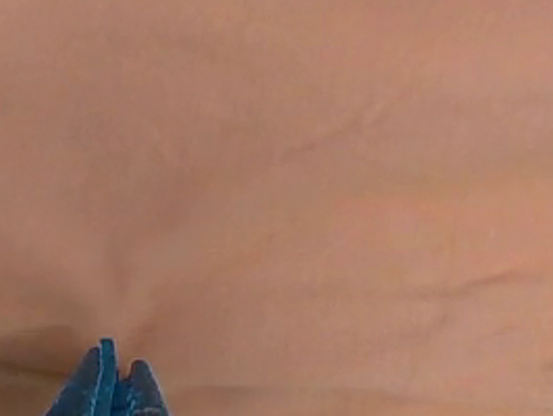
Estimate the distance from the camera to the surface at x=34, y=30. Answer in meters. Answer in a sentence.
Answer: By my estimate, the surface at x=34, y=30 is 0.140 m from the camera.
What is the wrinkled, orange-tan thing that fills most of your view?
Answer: It looks like a piece of fabric.
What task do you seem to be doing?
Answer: Handling a piece of cloth
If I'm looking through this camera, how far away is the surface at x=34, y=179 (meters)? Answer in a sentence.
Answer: In camera coordinates, the surface at x=34, y=179 has a depth of 0.143 m.
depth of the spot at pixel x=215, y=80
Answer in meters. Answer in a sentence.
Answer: The camera's distance to the spot at pixel x=215, y=80 comes out to 0.154 m.
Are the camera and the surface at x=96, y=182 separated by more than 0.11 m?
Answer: yes
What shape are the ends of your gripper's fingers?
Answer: They narrow toward their tips, like blunt wedges.
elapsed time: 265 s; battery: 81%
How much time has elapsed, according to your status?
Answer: 265 s
